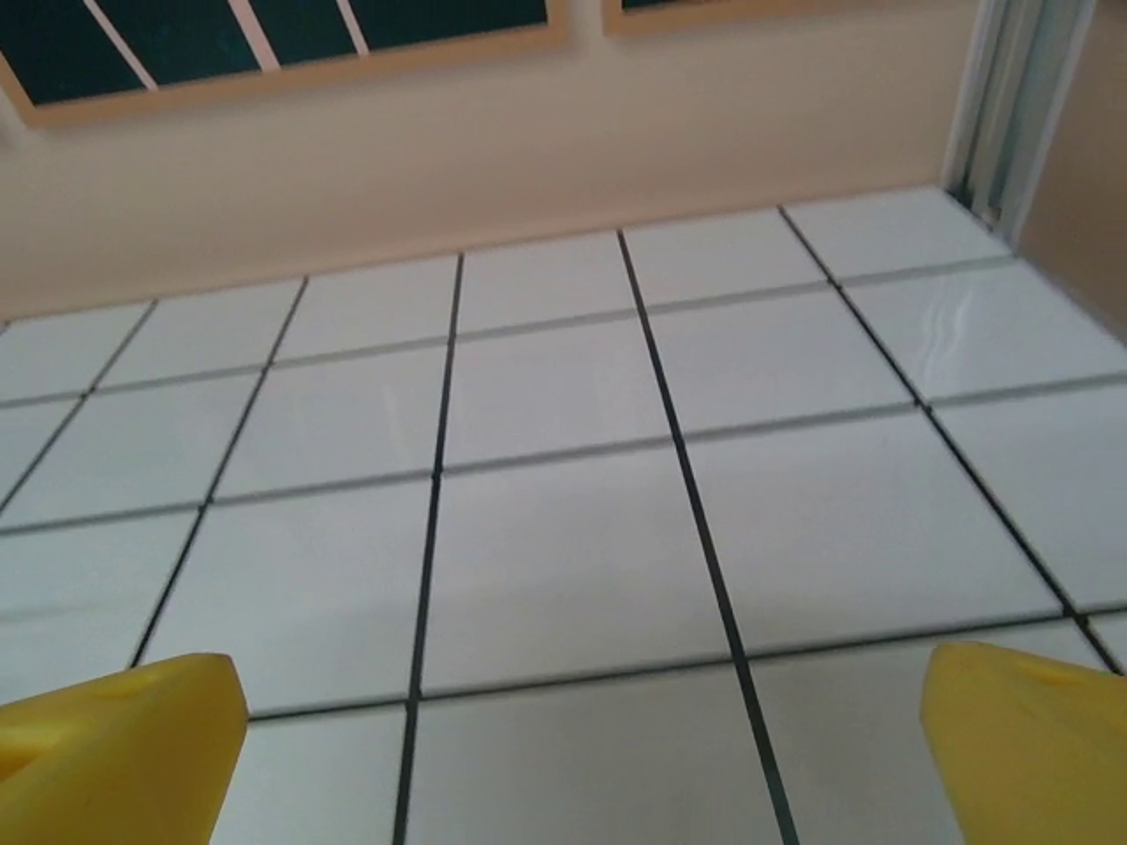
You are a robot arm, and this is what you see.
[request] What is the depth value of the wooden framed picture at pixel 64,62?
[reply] approx. 39.4 centimetres
